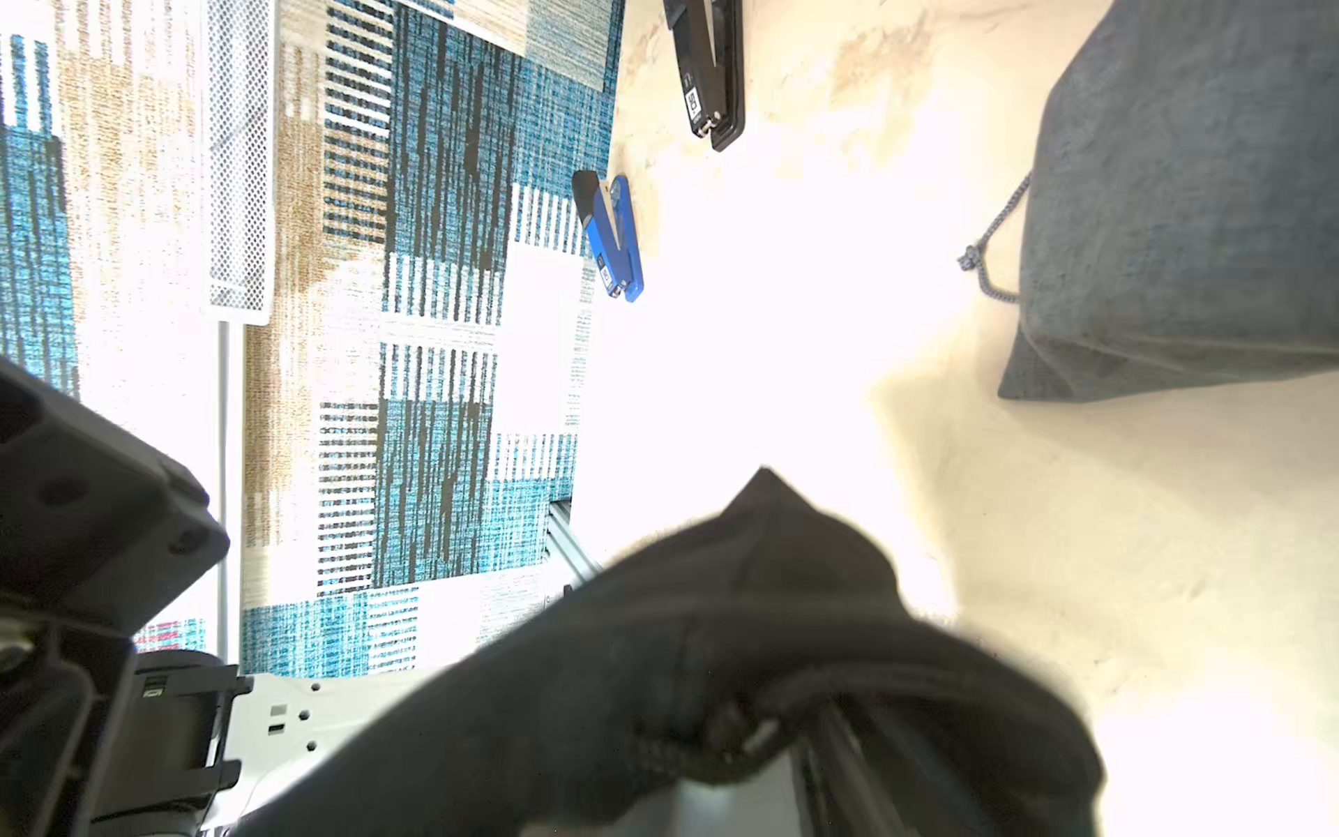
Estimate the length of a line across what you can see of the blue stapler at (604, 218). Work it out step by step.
True span ≈ 14.3 cm
Edges: (598, 175), (617, 296)
Span in the image = sqrt((617 - 598)^2 + (296 - 175)^2) = 122 px
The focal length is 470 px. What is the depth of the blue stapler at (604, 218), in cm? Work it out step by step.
Depth = focal length * true span / span in the image = 470 * 14.3 / 122 = 55.1 cm
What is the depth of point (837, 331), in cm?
31.8
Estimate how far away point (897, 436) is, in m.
0.28
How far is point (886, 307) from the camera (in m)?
0.29
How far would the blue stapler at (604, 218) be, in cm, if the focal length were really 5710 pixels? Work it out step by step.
Depth = focal length * true span / span in the image = 5710 * 14.3 / 122 = 669.3 cm
